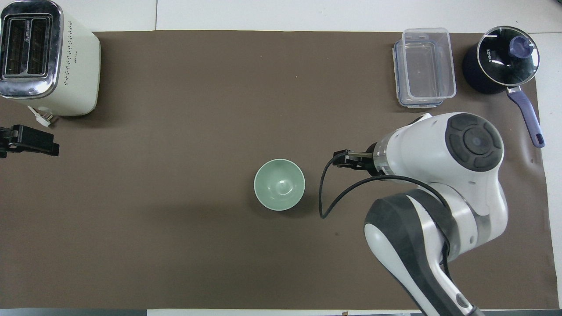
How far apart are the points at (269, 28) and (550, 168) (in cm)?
90.0
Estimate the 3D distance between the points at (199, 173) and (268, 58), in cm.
39.1
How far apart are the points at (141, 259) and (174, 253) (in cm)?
8.7
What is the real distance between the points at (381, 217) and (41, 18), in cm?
89.3
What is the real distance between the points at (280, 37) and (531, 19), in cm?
76.2
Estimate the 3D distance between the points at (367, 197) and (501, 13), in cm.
69.7
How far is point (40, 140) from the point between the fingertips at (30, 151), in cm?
7.9
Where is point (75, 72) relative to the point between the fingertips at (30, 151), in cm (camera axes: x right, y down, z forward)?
-9.4, -20.7, 25.0
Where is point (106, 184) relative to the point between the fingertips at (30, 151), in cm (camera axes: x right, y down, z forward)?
-6.3, 8.6, 33.3
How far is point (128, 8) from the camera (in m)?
0.92
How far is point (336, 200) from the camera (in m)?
0.84
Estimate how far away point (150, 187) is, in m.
0.84
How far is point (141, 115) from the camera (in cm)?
87.6
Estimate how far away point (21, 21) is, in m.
0.73
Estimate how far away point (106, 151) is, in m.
0.86
